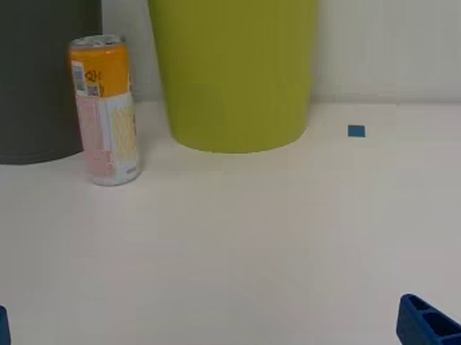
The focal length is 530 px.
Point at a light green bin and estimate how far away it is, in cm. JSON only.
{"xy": [233, 34], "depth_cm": 50.4}
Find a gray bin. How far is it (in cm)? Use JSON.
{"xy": [7, 43], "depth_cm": 50.2}
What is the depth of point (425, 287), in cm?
34.3
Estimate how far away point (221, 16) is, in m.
0.496
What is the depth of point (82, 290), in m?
0.361
